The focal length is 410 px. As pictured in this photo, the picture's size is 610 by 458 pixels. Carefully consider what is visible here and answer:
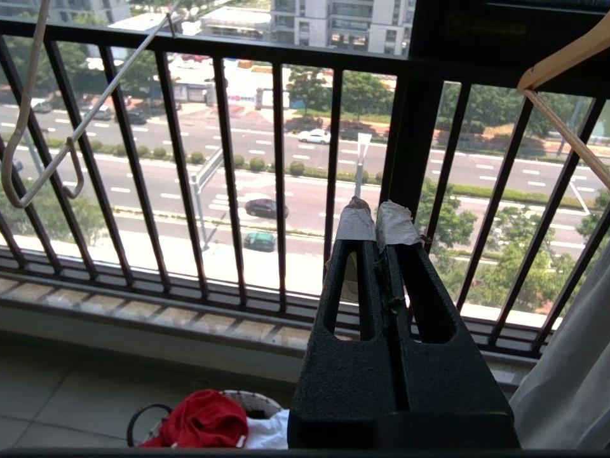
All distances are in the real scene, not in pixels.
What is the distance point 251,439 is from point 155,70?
0.84m

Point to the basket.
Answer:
(144,422)

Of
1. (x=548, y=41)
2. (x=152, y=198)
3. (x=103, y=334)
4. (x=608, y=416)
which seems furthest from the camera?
(x=103, y=334)

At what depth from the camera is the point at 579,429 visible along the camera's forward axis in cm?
55.2

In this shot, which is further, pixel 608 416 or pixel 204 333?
pixel 204 333

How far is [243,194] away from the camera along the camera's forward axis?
1.08 m

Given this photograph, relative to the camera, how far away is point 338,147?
36.96 inches

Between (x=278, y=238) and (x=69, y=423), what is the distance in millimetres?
921

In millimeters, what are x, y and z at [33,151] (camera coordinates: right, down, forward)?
(-719, -207, 1158)

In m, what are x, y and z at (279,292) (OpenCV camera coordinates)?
(-0.079, 0.200, 1.311)

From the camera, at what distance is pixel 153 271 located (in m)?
1.38

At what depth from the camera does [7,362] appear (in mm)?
1520

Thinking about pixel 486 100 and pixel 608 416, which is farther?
pixel 486 100

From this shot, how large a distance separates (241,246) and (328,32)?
0.61 m

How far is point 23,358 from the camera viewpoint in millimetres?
1531

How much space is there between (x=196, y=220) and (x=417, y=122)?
2.163ft

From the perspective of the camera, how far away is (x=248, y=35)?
32.91 inches

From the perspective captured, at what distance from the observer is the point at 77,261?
1.43 metres
